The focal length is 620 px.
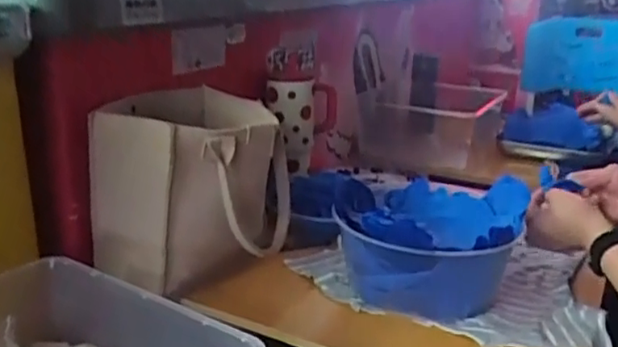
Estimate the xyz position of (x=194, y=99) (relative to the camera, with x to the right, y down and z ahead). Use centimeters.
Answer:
(-15.8, -10.2, 85.4)

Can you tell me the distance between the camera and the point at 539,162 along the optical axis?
58.92 inches

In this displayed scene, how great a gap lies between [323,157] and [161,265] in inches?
24.49

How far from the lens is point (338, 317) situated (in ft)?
2.369

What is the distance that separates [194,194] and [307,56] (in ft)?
1.738

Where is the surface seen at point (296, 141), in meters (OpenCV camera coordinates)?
(-0.022, -0.056, 1.082)

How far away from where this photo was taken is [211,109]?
859mm

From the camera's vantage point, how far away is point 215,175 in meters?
0.721

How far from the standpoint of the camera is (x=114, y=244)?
75.0cm

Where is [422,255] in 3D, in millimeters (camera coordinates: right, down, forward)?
(121, 88, 661)

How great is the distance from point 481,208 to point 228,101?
365 millimetres

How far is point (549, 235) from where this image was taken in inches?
30.57

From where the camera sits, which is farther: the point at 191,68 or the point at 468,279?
the point at 191,68

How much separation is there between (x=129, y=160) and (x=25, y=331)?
0.697ft

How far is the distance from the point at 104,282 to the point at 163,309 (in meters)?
0.084

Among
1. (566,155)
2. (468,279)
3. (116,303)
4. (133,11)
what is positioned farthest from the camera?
(566,155)

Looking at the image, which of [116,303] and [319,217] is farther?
[319,217]

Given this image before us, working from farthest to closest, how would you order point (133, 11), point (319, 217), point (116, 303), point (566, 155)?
point (566, 155), point (319, 217), point (133, 11), point (116, 303)

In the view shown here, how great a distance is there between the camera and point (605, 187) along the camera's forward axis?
34.15 inches

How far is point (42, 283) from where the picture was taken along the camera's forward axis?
633 millimetres

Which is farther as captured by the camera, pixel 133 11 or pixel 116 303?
pixel 133 11

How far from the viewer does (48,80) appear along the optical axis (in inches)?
28.67

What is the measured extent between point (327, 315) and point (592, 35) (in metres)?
2.127
